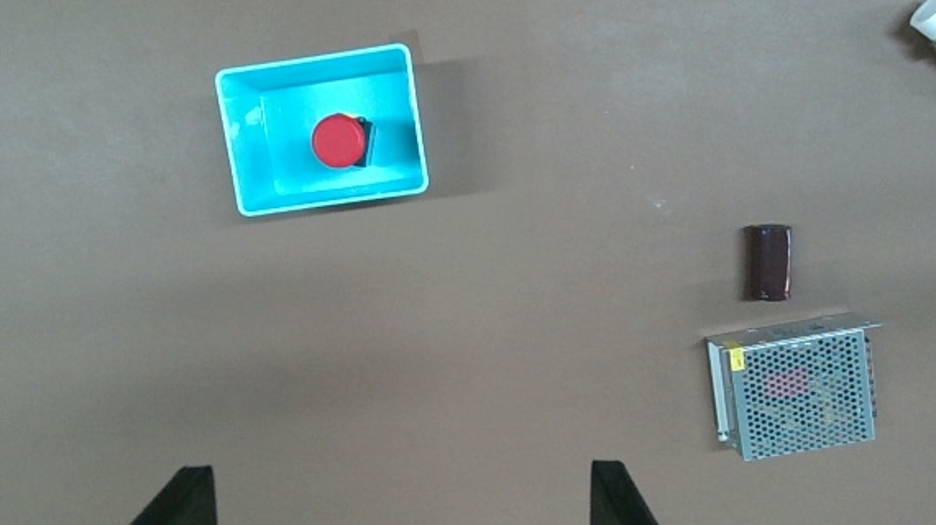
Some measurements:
As shown by the wrist cam, the gripper reaches the red button at (x=337, y=140) in aim by moving up.
The fingertips would come level with the red button at (x=337, y=140) after a forward move of 303 mm.
The side offset from the fingertips to the red button at (x=337, y=140) works out to 69 mm left.
